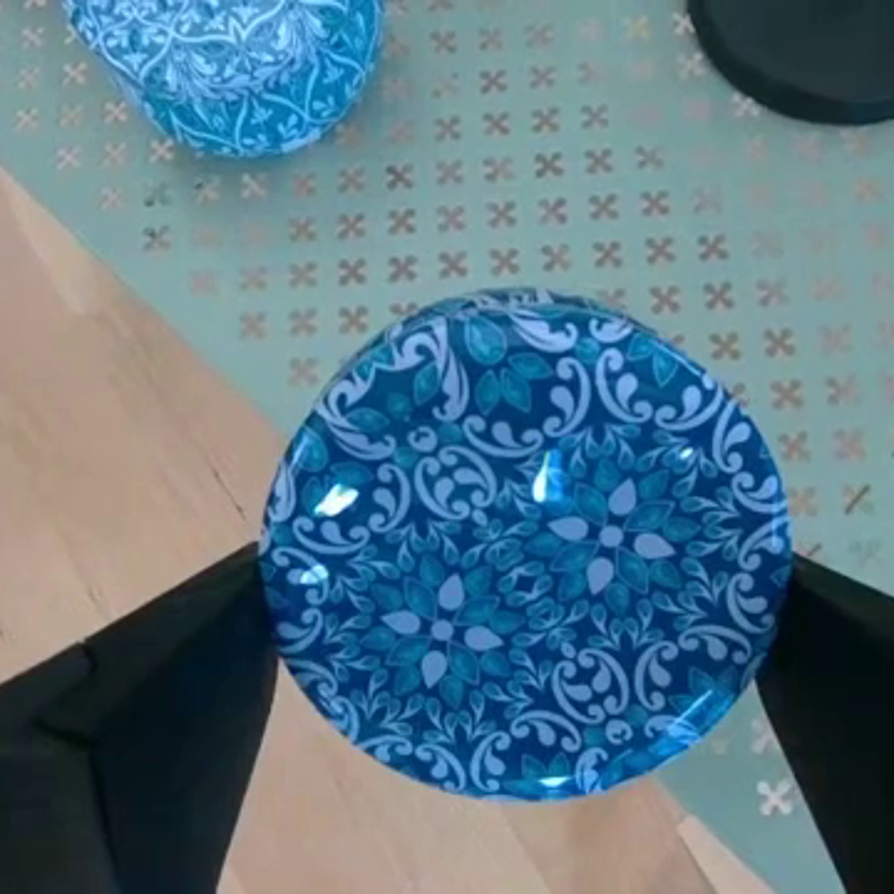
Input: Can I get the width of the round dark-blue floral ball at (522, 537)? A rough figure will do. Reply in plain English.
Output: Edge to edge, the round dark-blue floral ball at (522, 537) spans 6 cm.
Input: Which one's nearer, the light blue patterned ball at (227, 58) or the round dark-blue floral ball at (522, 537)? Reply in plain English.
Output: In the comparison between the light blue patterned ball at (227, 58) and the round dark-blue floral ball at (522, 537), the closer to the camera is the round dark-blue floral ball.
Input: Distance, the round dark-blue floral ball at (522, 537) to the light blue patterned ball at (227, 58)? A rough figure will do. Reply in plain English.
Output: The distance separating the round dark-blue floral ball at (522, 537) and the light blue patterned ball at (227, 58) is roughly 12 cm.
